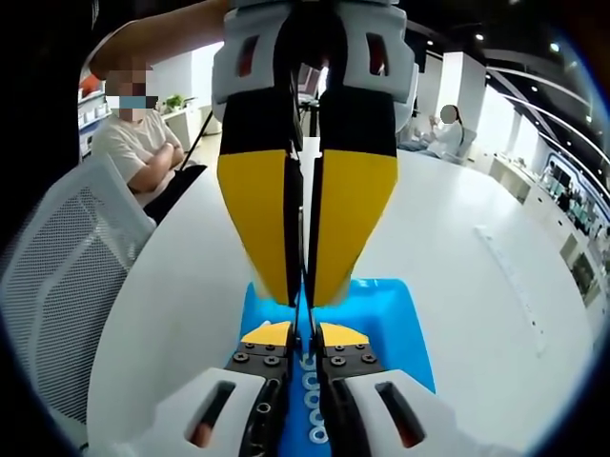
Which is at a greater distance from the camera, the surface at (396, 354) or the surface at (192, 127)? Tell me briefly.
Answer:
The surface at (192, 127), I'd say.
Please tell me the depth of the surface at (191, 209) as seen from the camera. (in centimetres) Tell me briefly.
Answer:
The camera is 28.7 centimeters from the surface at (191, 209).
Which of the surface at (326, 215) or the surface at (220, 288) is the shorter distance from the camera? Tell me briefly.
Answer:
The surface at (326, 215), I think.
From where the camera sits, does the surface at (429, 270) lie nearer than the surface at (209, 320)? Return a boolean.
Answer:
False
